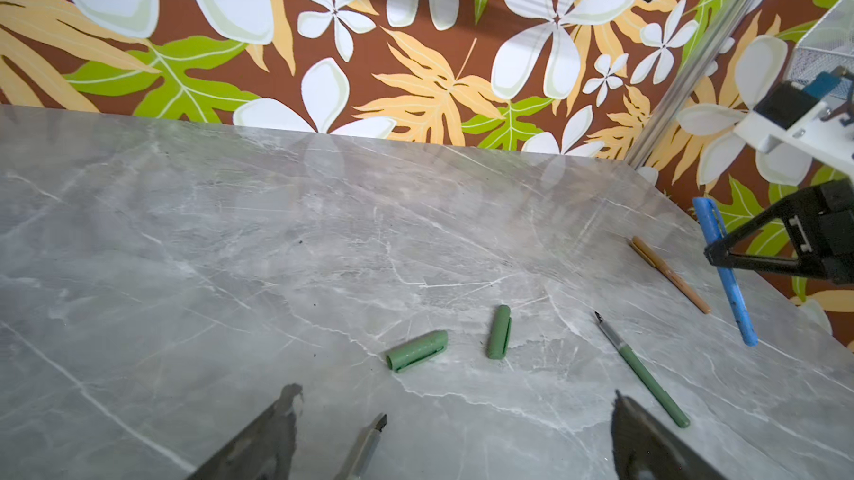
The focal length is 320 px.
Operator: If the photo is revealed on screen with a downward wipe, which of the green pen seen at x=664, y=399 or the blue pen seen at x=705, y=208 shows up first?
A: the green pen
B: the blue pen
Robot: B: the blue pen
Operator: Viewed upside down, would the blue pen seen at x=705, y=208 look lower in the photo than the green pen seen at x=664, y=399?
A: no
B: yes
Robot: B: yes
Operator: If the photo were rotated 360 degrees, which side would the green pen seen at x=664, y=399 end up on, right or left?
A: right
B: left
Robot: A: right
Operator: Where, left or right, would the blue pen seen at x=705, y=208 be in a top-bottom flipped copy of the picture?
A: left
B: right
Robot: B: right
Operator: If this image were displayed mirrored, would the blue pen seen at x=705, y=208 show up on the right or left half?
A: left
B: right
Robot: A: left
